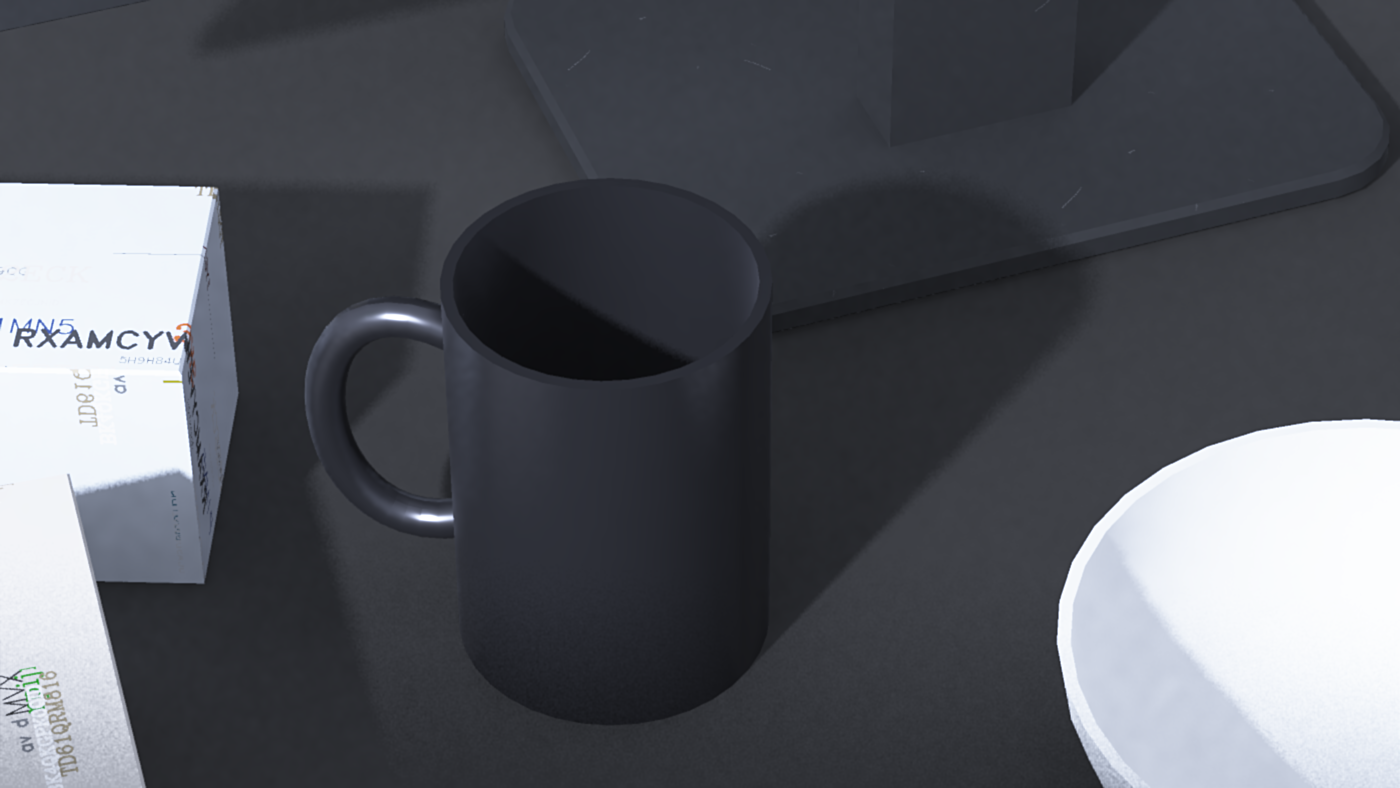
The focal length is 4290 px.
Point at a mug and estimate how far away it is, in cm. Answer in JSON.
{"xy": [585, 475], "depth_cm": 98.7}
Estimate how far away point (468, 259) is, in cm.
101.2
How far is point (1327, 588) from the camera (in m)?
1.048
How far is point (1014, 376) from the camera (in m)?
1.137
